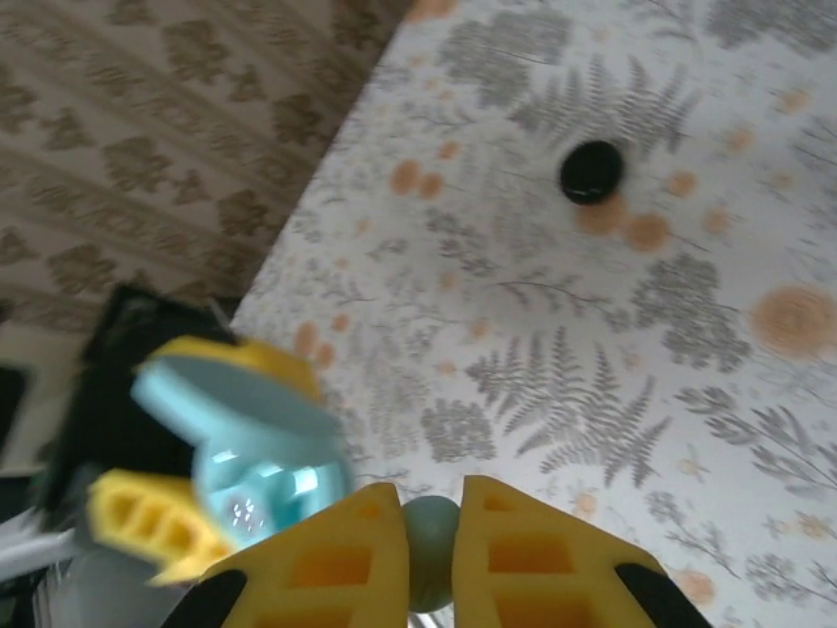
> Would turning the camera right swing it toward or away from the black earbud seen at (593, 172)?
toward
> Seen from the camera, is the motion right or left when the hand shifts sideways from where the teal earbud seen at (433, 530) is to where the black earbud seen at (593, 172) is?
right
